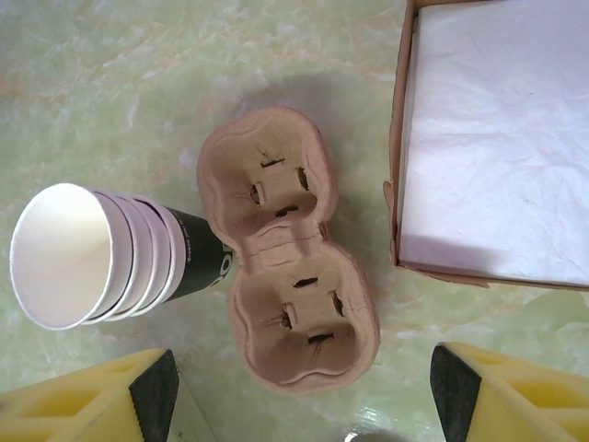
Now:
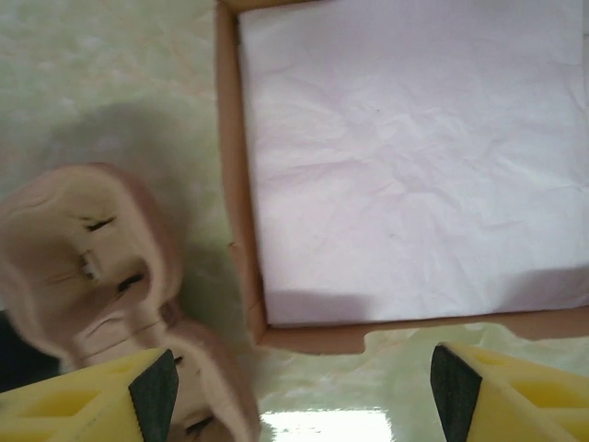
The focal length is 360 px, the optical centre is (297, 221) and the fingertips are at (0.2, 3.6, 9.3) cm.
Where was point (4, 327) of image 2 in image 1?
[189, 223]
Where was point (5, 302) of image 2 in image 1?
[205, 201]
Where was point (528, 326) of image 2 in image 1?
out of view
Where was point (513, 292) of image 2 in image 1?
out of view
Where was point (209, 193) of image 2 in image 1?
[360, 153]
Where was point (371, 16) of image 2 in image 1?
[537, 14]
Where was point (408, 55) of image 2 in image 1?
[569, 48]
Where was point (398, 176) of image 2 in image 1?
[541, 150]
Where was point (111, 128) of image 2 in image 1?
[290, 94]
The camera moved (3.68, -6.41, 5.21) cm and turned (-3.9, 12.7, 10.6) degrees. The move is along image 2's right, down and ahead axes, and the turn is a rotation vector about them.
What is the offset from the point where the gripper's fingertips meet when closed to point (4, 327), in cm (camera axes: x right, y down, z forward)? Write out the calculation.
Match in image 1: (189, 223)
Lens distortion: small
Without the rotation = (189, 223) rotated by (3.9, -12.7, -10.6) degrees = (95, 227)
Disparity in y = 227 - 327 = -100 px
Pixels from centre = 227 - 221 = 6 px
Depth = (focal length · move down - pixels from centre · move ahead) / disparity = (360 · (-6.41) - 6 · 5.21) / (-100) = (-2307.6 - 31.26) / (-100) = -2338.86 / (-100) = 23.4 cm
Right of the camera ≈ -19.3 cm
Down from the camera ≈ 7.0 cm
Offset = (right, down, depth) - fingertips = (-19.3, 7.0, 23.4) - (0.2, 3.6, 9.3) = (-19.5, 3.4, 14.1) cm
Is that point where the fingertips would close? no
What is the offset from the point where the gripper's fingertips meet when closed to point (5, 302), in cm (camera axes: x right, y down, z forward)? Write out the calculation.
Match in image 1: (205, 201)
Lens distortion: small
Without the rotation = (205, 201) rotated by (3.9, -12.7, -10.6) degrees = (108, 200)
Disparity in x = 108 - 5 = 103 px
Pixels from centre = 108 - 297 = -189 px
Depth = (focal length · move right - pixels from centre · move ahead) / disparity = (360 · 3.68 - (-189) · 5.21) / 103 = (1324.8 - (-984.69)) / 103 = 2309.49 / 103 = 22.4 cm
Right of the camera ≈ -18.4 cm
Down from the camera ≈ 5.1 cm
Offset = (right, down, depth) - fingertips = (-18.4, 5.1, 22.4) - (0.2, 3.6, 9.3) = (-18.6, 1.5, 13.1) cm
Is that point where the fingertips would close? no
